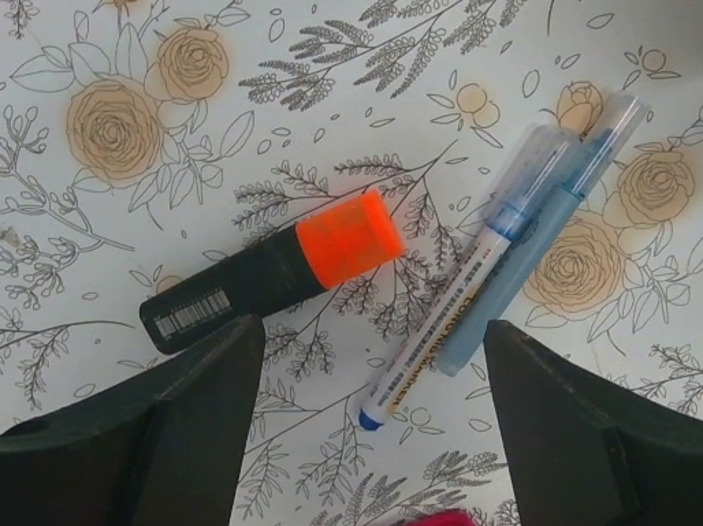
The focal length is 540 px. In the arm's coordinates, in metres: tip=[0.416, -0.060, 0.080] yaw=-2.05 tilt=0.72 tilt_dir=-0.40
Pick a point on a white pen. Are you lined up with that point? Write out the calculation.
White pen: pixel (539, 163)
Spot straight below the gripper: (385, 286)
Error right in the image ≈ 0.056 m
Error up in the image ≈ 0.047 m
Image right, in the arm's axes = (cos(yaw), sin(yaw)) = (cos(-2.05), sin(-2.05)) = (-0.461, -0.887)
Image up, in the arm's axes = (-sin(yaw), cos(yaw)) = (0.887, -0.461)
Move = error right × image right + error up × image up = 0.056 × (-0.461, -0.887) + 0.047 × (0.887, -0.461) = (0.016, -0.071) m
Target = tip + move = (0.416, -0.060) + (0.016, -0.071) = (0.432, -0.131) m
Length of the move = √(0.016² + (-0.071)²) = 0.073 m
Lined up (within 0.02 m)? 0.073 ≥ 0.02, so no
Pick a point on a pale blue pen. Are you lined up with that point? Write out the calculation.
Pale blue pen: pixel (624, 115)
Spot straight below the gripper: (385, 286)
Error right in the image ≈ 0.082 m
Error up in the image ≈ 0.063 m
Image right, in the arm's axes = (cos(yaw), sin(yaw)) = (cos(-2.05), sin(-2.05)) = (-0.461, -0.887)
Image up, in the arm's axes = (-sin(yaw), cos(yaw)) = (0.887, -0.461)
Move = error right × image right + error up × image up = 0.082 × (-0.461, -0.887) + 0.063 × (0.887, -0.461) = (0.018, -0.102) m
Target = tip + move = (0.416, -0.060) + (0.018, -0.102) = (0.434, -0.162) m
Length of the move = √(0.018² + (-0.102)²) = 0.104 m
Lined up (within 0.02 m)? 0.104 ≥ 0.02, so no
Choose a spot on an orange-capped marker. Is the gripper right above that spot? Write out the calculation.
Orange-capped marker: pixel (348, 239)
Spot straight below the gripper: (385, 286)
Error right in the image ≈ -0.012 m
Error up in the image ≈ 0.019 m
Image right, in the arm's axes = (cos(yaw), sin(yaw)) = (cos(-2.05), sin(-2.05)) = (-0.461, -0.887)
Image up, in the arm's axes = (-sin(yaw), cos(yaw)) = (0.887, -0.461)
Move = error right × image right + error up × image up = -0.012 × (-0.461, -0.887) + 0.019 × (0.887, -0.461) = (0.022, 0.002) m
Target = tip + move = (0.416, -0.060) + (0.022, 0.002) = (0.438, -0.058) m
Length of the move = √(0.022² + 0.002²) = 0.022 m
Lined up (within 0.02 m)? 0.022 ≥ 0.02, so no
